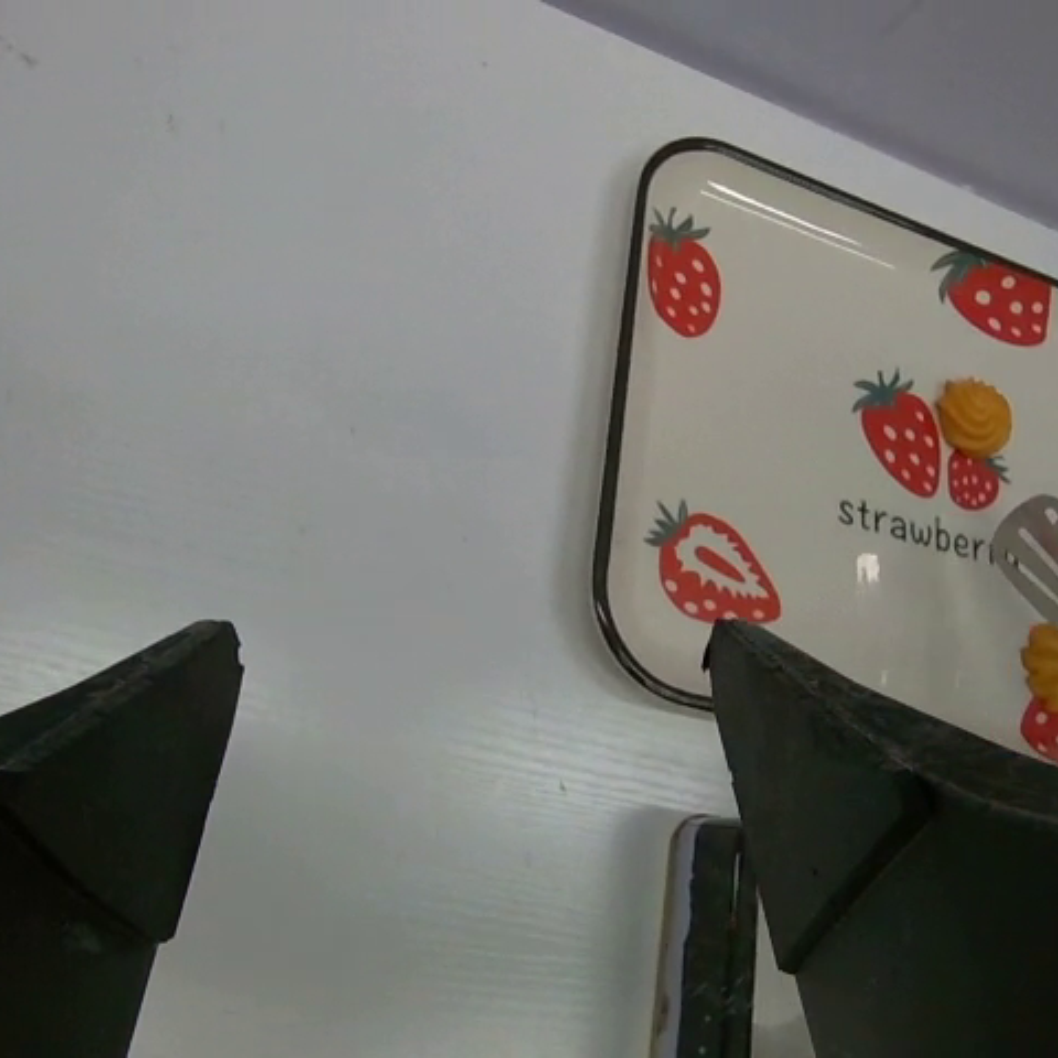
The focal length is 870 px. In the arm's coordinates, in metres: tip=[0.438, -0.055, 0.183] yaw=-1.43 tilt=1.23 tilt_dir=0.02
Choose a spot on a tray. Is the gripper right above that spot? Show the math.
Tray: at (792, 490)
Where the gripper would land: (339, 733)
Gap right in the image ≈ 0.192 m
Gap up in the image ≈ 0.111 m
Image right, in the arm's axes = (cos(yaw), sin(yaw)) = (cos(-1.43), sin(-1.43)) = (0.140, -0.990)
Image up, in the arm's axes = (-sin(yaw), cos(yaw)) = (0.990, 0.140)
Move = gap right × image right + gap up × image up = 0.192 × (0.140, -0.990) + 0.111 × (0.990, 0.140) = (0.137, -0.175) m
New position = tip + move = (0.438, -0.055) + (0.137, -0.175) = (0.575, -0.230) m
Distance to move = √(0.137² + (-0.175)²) = 0.222 m
Lined up (within 0.02 m)? 0.222 ≥ 0.02, so no
